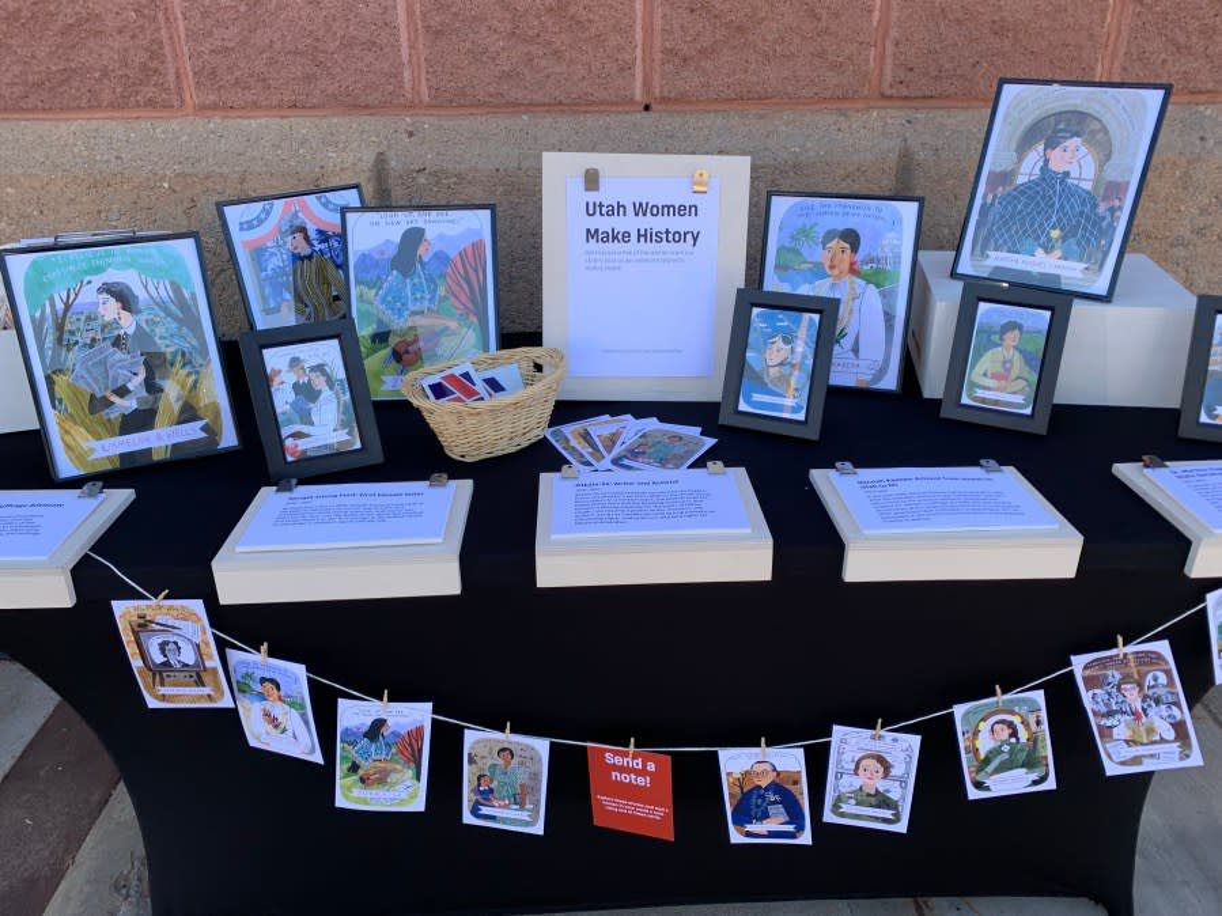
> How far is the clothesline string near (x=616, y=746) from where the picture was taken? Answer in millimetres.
1559 millimetres or so.
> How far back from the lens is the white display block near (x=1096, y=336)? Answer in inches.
I'd estimate 66.8 inches.
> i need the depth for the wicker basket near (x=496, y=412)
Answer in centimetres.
I'd estimate 156.2 centimetres.
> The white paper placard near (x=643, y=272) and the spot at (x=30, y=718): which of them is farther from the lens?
The spot at (x=30, y=718), it's more distant.
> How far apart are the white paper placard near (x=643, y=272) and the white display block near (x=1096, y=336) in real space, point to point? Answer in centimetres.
About 65.0 centimetres apart.
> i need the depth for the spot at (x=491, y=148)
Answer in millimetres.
It's 1976 millimetres away.
